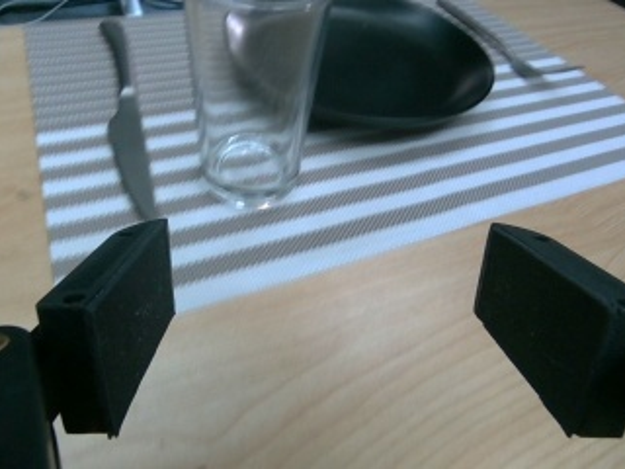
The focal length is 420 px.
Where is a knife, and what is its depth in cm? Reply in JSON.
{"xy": [124, 131], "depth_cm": 26.2}
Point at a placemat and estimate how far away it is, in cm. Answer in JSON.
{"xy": [553, 139], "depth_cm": 31.0}
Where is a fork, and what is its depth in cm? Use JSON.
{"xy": [524, 69], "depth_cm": 37.2}
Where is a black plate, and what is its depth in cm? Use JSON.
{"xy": [407, 73], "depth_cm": 33.1}
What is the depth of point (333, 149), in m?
0.277
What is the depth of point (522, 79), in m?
0.363
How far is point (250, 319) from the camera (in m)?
0.194
